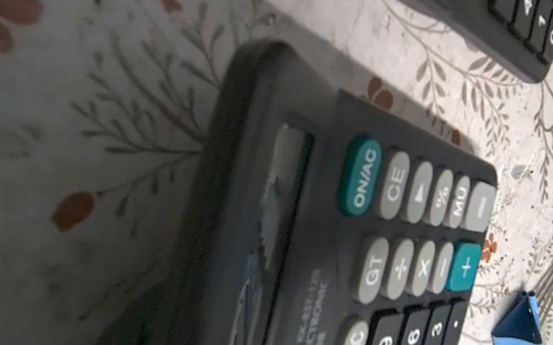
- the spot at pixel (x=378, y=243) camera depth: 10.7 centimetres
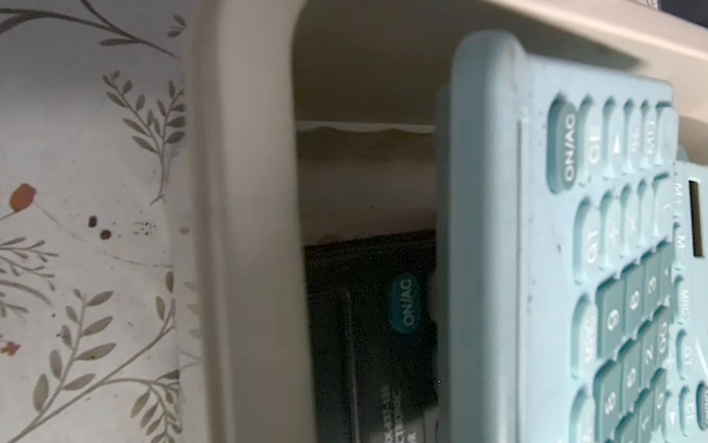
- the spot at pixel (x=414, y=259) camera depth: 16.1 centimetres
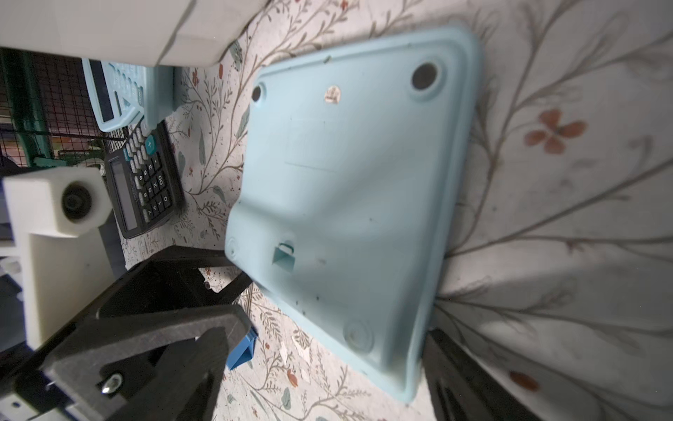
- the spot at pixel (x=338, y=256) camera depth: 9.7 centimetres
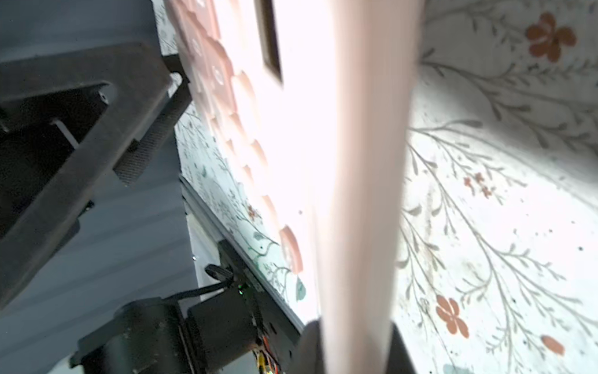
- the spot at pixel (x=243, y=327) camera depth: 42.5 centimetres
